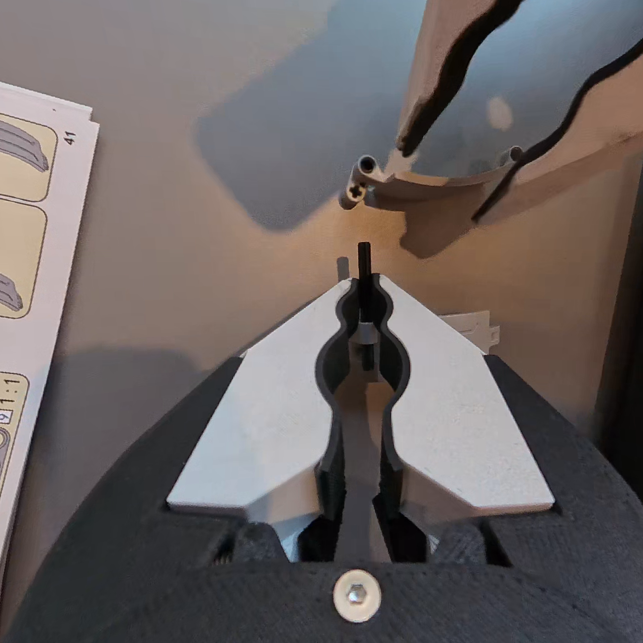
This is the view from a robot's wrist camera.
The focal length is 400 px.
**Is point column 632, row 603 more than 1 inch from where the picture was taken?
Options: Yes | No**
Yes

**how far is it the thin black axle at column 363, row 258 to point column 143, row 135
Options: 7 inches | 3 inches**
3 inches

**Between point column 320, row 636 and the thin black axle at column 363, row 258, what's closest to the camera?
Options: the thin black axle at column 363, row 258 | point column 320, row 636**
point column 320, row 636

**Report the depth value at the curved grey panel at column 439, row 183.
Options: 5 inches | 11 inches**
5 inches

**Give me the depth of point column 143, row 135.
Options: 10 inches | 6 inches**
6 inches

**what is the distance from camera to point column 168, row 326 minus the distance to point column 409, row 124
Options: 2 inches | 1 inch**
1 inch

**Find the distance between point column 512, row 171 and the camera.
Options: 3 inches | 7 inches | 4 inches | 13 inches**
4 inches

**What distance separates point column 196, row 402 from the camera?
Options: 3 inches | 1 inch | 2 inches | 6 inches**
3 inches

